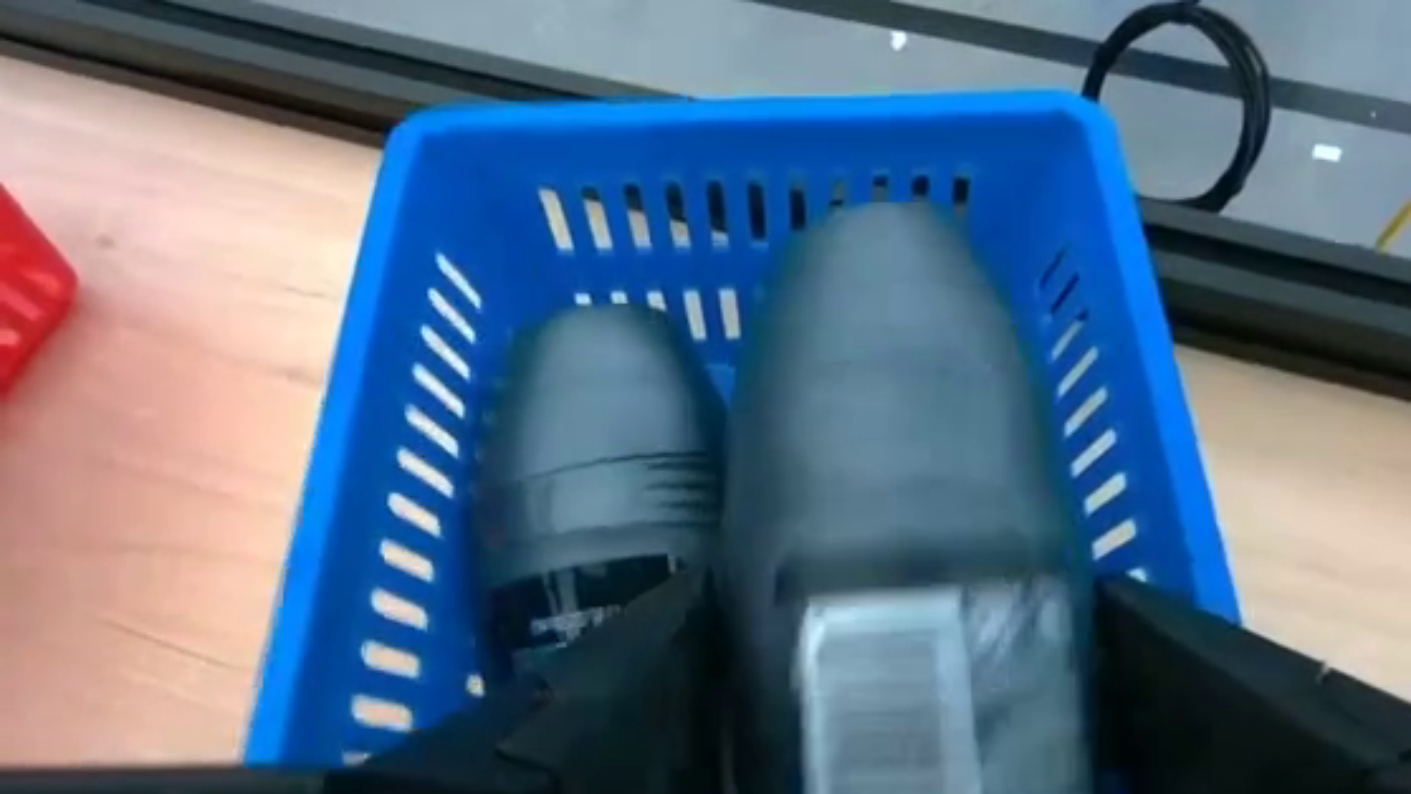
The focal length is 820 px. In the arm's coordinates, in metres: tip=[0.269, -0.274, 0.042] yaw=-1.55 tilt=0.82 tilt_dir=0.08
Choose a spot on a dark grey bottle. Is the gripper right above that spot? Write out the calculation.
Dark grey bottle: at (891, 481)
Going straight down, the gripper lands at: (890, 601)
Offset right in the picture ≈ -0.001 m
Offset up in the picture ≈ 0.002 m
Picture right, in the arm's axes = (cos(yaw), sin(yaw)) = (cos(-1.55), sin(-1.55)) = (0.021, -1.000)
Picture up, in the arm's axes = (-sin(yaw), cos(yaw)) = (1.000, 0.021)
Move = offset right * picture right + offset up * picture up = -0.001 * (0.021, -1.000) + 0.002 * (1.000, 0.021) = (0.002, 0.001) m
Goal = tip + move = (0.269, -0.274) + (0.002, 0.001) = (0.271, -0.273) m
Distance to move = sqrt(0.002^2 + 0.001^2) = 0.002 m
Lined up (within 0.02 m)? 0.002 < 0.02, so yes
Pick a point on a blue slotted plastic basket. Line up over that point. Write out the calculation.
Blue slotted plastic basket: at (418, 281)
Going straight down, the gripper lands at: (890, 601)
Offset right in the picture ≈ -0.067 m
Offset up in the picture ≈ 0.044 m
Picture right, in the arm's axes = (cos(yaw), sin(yaw)) = (cos(-1.55), sin(-1.55)) = (0.021, -1.000)
Picture up, in the arm's axes = (-sin(yaw), cos(yaw)) = (1.000, 0.021)
Move = offset right * picture right + offset up * picture up = -0.067 * (0.021, -1.000) + 0.044 * (1.000, 0.021) = (0.043, 0.068) m
Goal = tip + move = (0.269, -0.274) + (0.043, 0.068) = (0.312, -0.206) m
Distance to move = sqrt(0.043^2 + 0.068^2) = 0.080 m
Lined up already (within 0.02 m)? 0.080 >= 0.02, so no
